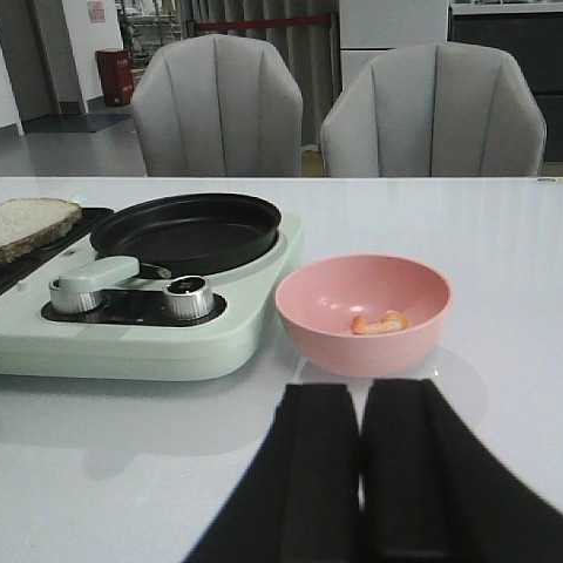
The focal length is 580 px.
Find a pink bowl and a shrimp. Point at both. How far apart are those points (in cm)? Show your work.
Pink bowl: at (319, 298), depth ≈ 47.1 cm
Shrimp: at (392, 321), depth ≈ 44.8 cm
Offset in the image plane ≈ 6.0 cm
Depth offset = 47.1 - 44.8 = 2.3 cm
Distance = sqrt(offset in the image plane^2 + depth offset^2) = sqrt(6.0^2 + 2.3^2) = 6.4 cm
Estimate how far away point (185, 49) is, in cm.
169.9
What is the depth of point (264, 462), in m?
0.086
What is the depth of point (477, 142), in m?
1.271
